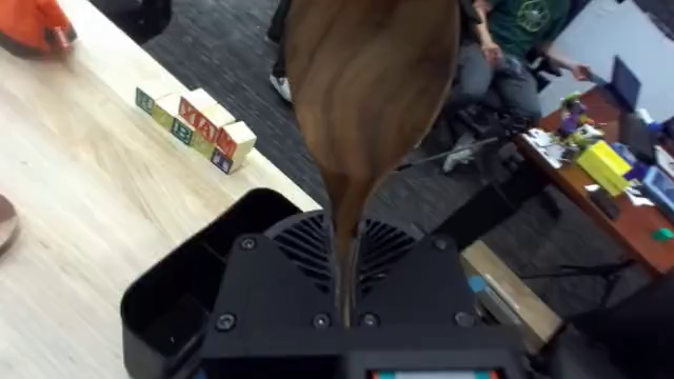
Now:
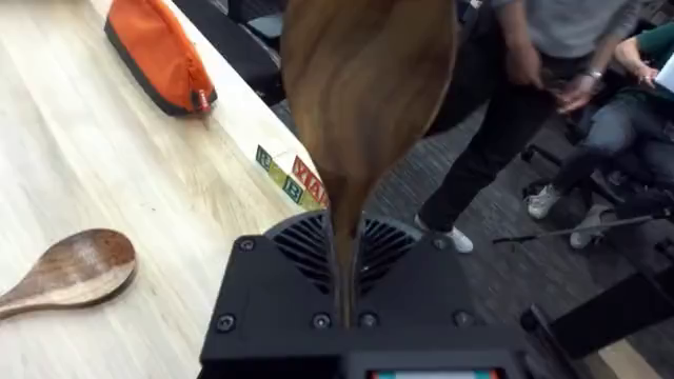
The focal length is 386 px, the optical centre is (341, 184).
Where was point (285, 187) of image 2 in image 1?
[173, 130]
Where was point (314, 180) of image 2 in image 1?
[204, 121]
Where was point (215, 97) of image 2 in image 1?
[74, 35]
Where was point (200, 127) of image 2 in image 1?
[63, 71]
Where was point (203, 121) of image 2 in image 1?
[65, 63]
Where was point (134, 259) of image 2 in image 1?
[15, 216]
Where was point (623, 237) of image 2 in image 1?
[479, 158]
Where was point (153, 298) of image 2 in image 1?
[46, 251]
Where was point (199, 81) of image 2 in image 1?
[52, 17]
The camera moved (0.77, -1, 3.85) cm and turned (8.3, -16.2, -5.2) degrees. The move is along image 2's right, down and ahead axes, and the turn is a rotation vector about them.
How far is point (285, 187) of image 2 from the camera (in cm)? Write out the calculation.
Match in image 1: (173, 130)
Lens distortion: small
Without the rotation = (173, 130) rotated by (-8.3, 16.2, 5.2) degrees = (295, 179)
Shift in x = 295 − 285 = 10 px
Pixels from centre = 295 − 341 = -46 px
Depth = (focal length × move right − pixels from centre × move ahead) / shift = (386 × 0.77 − (-46) × 3.85) / 10 = (297.22 − (-177.1)) / 10 = 474.32 / 10 = 47.4 cm
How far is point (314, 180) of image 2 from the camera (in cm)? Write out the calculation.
Match in image 1: (204, 121)
Lens distortion: small
Without the rotation = (204, 121) rotated by (-8.3, 16.2, 5.2) degrees = (323, 173)
Shift in x = 323 − 314 = 9 px, too small to triangulate
Depth by eye ≈ 44.6 cm
